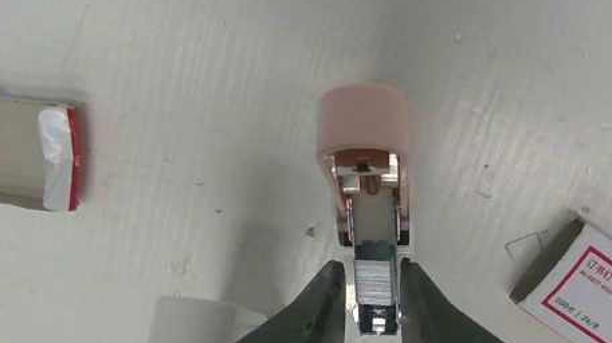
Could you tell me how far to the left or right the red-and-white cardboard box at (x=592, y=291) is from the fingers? 7.6 cm right.
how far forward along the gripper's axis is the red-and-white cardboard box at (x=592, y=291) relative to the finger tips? Approximately 1.3 cm.
